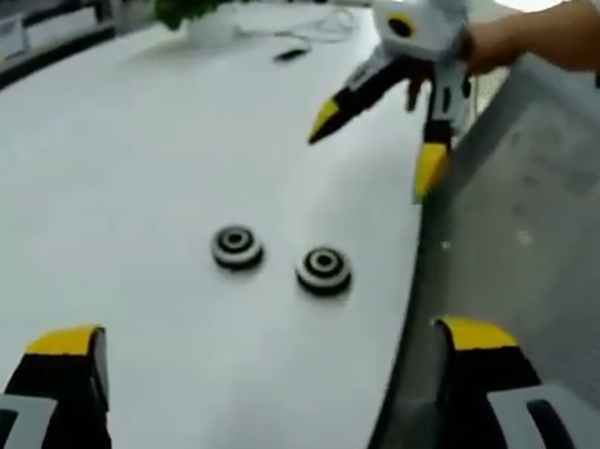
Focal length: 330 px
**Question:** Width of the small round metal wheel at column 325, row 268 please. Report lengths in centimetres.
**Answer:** Looks like 4.1 cm.

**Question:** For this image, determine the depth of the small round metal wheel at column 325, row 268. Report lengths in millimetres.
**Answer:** Close to 238 mm.

